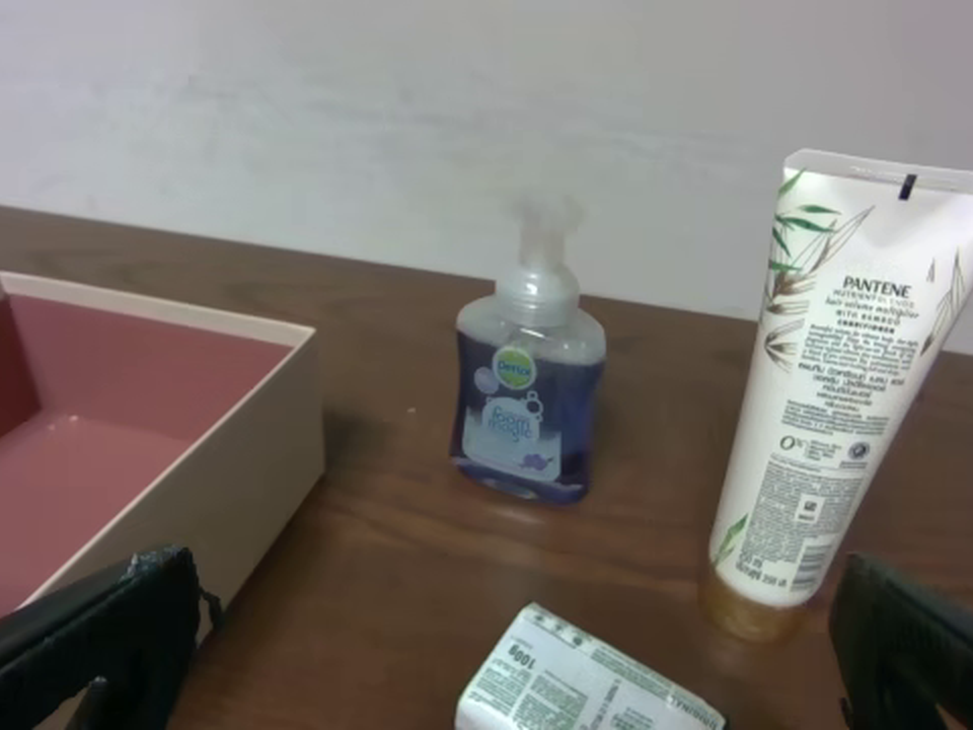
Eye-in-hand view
Moving straight along its axis, the tool tip reaches the level of the white tube after fifteen centimetres.
To bring the tool in line with the white tube, nudge it right.
The vertical component of the white tube's offset from the gripper axis, in the wrist image, is two centimetres up.
